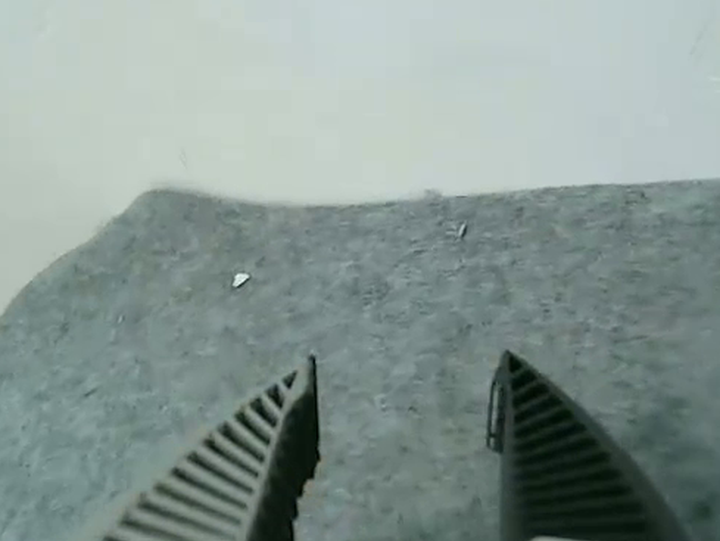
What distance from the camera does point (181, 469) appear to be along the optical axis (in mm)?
94

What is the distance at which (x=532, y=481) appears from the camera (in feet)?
0.295

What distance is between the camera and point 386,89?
0.966 ft

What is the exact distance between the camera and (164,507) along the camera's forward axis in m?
0.087

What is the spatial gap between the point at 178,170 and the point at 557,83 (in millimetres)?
207

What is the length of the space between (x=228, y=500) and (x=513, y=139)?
23.4 centimetres

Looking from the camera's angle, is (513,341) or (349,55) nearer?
(513,341)

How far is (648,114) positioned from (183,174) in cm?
23.8

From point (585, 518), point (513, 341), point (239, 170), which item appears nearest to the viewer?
point (585, 518)

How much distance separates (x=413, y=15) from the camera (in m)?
0.268

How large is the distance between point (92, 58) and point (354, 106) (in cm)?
13.7

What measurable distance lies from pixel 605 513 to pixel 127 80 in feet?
1.046

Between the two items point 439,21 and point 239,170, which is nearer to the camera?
point 439,21

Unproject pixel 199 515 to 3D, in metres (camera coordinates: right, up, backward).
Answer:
(-0.020, -0.031, -0.087)

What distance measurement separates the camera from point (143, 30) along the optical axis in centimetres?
31.3

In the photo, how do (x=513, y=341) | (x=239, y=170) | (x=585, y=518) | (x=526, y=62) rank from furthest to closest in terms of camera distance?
(x=239, y=170) → (x=526, y=62) → (x=513, y=341) → (x=585, y=518)

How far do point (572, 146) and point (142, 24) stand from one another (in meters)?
0.203

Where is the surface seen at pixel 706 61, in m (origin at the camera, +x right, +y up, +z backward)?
(0.128, 0.077, -0.241)

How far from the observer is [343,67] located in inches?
11.52

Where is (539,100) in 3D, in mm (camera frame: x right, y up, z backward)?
(75, 71, -273)

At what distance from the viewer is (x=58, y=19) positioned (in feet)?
1.067

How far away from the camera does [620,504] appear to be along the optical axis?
0.085 meters

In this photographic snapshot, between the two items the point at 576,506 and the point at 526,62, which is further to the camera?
the point at 526,62
